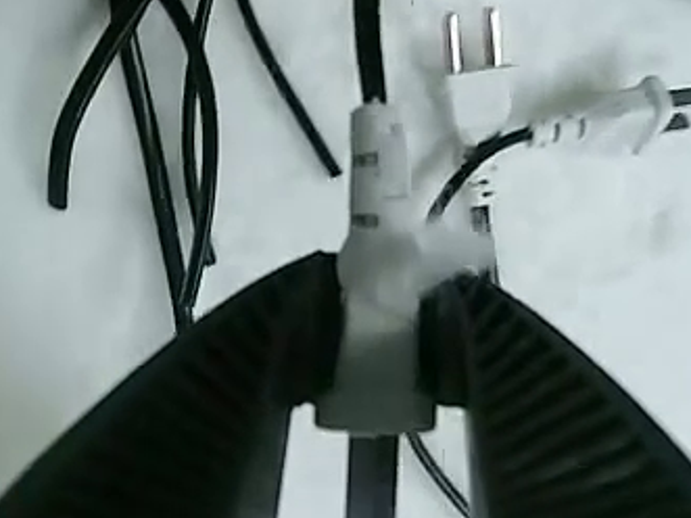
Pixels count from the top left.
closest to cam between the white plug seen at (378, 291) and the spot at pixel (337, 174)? The nearer one is the white plug seen at (378, 291).
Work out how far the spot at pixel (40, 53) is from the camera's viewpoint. 24cm or so.
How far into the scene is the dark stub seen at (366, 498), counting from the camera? I'd estimate 14cm.
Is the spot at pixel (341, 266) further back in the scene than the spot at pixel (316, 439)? no
